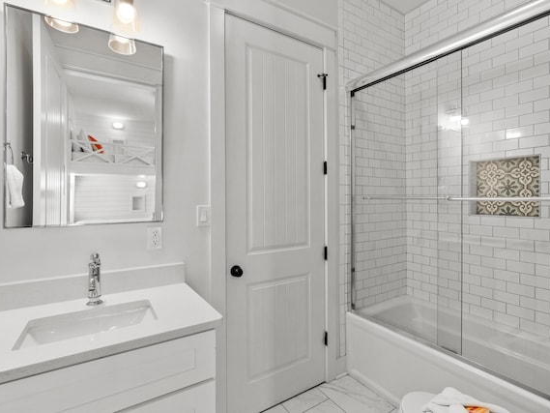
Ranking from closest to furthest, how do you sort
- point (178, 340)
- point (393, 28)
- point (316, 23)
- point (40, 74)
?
point (178, 340) < point (40, 74) < point (316, 23) < point (393, 28)

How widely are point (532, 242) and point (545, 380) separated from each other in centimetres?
75

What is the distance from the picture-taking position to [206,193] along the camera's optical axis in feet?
5.57

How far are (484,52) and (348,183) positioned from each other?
3.83 ft

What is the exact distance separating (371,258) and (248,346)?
1134 mm

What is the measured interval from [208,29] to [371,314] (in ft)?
6.98

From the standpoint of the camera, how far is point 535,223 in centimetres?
174

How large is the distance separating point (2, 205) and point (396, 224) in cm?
234

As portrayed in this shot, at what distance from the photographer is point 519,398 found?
4.38 ft

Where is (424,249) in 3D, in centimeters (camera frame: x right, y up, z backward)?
(115, -32, -228)

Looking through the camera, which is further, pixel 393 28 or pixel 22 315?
pixel 393 28

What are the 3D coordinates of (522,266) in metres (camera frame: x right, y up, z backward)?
(1.52, -0.37, -1.81)

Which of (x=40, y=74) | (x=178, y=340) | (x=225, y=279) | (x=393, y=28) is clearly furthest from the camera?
(x=393, y=28)

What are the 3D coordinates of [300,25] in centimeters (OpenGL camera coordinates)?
(17, 121, -202)

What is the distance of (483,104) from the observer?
6.16ft

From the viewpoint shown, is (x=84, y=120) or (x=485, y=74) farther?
(x=485, y=74)

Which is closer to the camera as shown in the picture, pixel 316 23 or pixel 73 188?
pixel 73 188

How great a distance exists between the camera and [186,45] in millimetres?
1636

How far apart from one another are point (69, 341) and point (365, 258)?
1.91 metres

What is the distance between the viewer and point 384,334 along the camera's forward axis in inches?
78.0

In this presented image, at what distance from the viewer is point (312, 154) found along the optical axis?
2.11 m

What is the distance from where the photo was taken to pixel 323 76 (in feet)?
7.04

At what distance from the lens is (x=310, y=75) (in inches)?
82.3
